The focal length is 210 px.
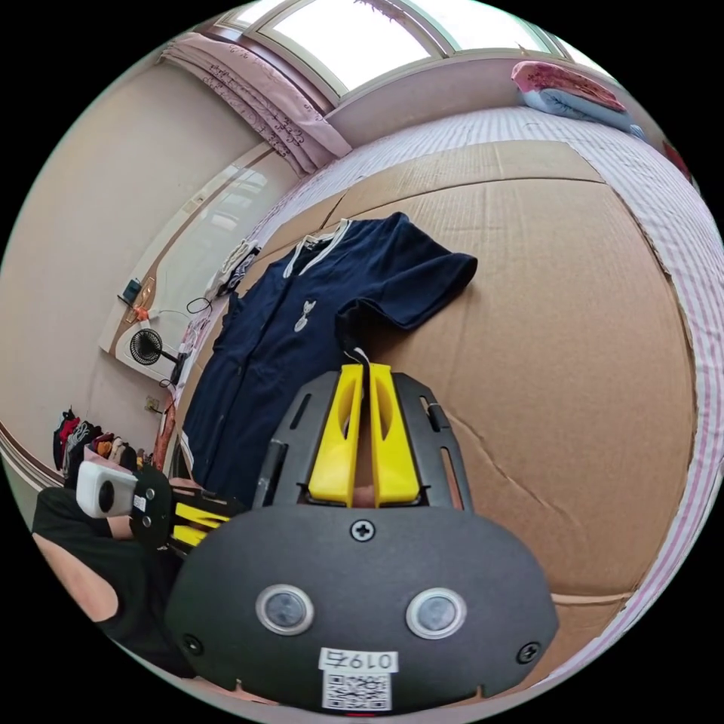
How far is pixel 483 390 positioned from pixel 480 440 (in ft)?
0.135

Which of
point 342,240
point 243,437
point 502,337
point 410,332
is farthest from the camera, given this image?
point 342,240

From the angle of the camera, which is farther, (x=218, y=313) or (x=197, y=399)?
(x=218, y=313)

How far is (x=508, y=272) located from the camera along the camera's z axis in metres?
0.180

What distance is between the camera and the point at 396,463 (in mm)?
67

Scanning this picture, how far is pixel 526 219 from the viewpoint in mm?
187

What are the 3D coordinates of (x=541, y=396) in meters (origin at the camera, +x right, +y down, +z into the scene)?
(0.138, 0.021, 0.127)

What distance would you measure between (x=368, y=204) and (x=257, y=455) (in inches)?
23.66

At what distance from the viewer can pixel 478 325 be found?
0.180m

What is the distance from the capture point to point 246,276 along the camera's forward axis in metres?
0.867

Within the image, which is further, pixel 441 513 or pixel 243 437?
pixel 243 437

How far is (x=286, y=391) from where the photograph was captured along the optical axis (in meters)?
0.291

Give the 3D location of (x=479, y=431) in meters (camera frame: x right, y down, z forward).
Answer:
(0.092, 0.048, 0.146)

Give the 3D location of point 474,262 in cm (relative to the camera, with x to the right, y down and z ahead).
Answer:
(12.2, -11.4, 19.2)

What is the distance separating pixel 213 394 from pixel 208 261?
141.1 centimetres

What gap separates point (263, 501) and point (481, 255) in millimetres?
291

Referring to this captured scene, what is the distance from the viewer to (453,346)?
0.187 m

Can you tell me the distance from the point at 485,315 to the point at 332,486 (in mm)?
196

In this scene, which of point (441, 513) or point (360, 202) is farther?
point (360, 202)

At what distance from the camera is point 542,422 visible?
0.393ft

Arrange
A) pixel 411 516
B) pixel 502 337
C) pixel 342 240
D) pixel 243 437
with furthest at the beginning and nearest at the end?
pixel 342 240, pixel 243 437, pixel 502 337, pixel 411 516

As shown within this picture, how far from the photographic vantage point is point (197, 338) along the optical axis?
97.8 centimetres

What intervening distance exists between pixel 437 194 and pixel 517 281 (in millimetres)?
281
